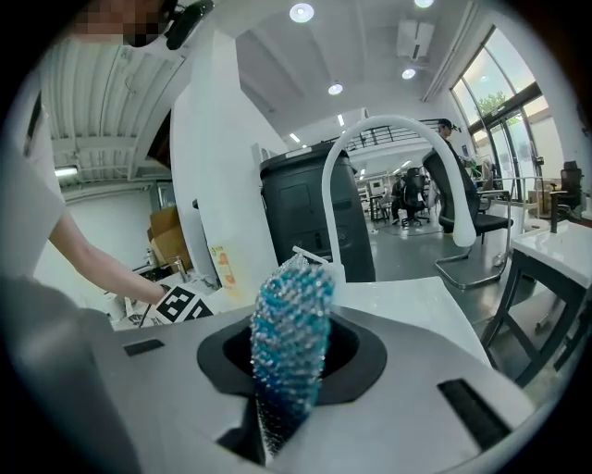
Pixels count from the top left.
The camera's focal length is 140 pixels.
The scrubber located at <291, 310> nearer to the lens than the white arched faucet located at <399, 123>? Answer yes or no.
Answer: Yes
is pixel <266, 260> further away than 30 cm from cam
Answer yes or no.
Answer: Yes
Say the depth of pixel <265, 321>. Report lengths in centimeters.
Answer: 6.8 cm
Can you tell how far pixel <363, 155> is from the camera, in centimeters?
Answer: 439.4 cm
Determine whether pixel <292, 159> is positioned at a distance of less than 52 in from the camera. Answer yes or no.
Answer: Yes
